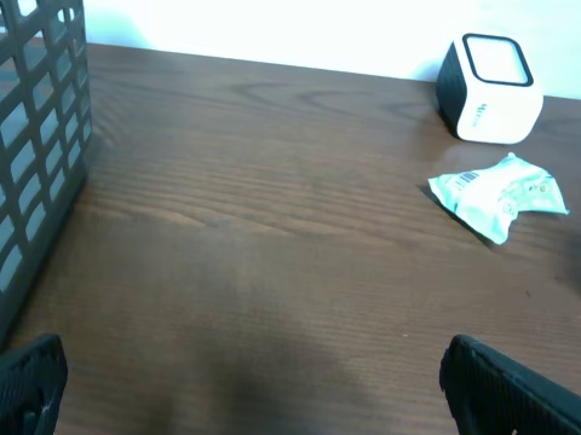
(1) what depth is the white barcode scanner near (488,92) at
(in mm)
Solution: The camera is 417 millimetres from the white barcode scanner near (488,92).
(2) How far does the arm still need to advance before the fingertips are even with the packet near (494,192) in mm?
Solution: Close to 244 millimetres.
(3) Gripper needs to face the white barcode scanner near (488,92). What's the shift across and up/down in mm?
Solution: Approximately 254 millimetres right and 10 millimetres up.
(4) How far do the fingertips need to slide left or right to match up with the packet near (494,192) in mm?
Solution: Probably 212 millimetres right.
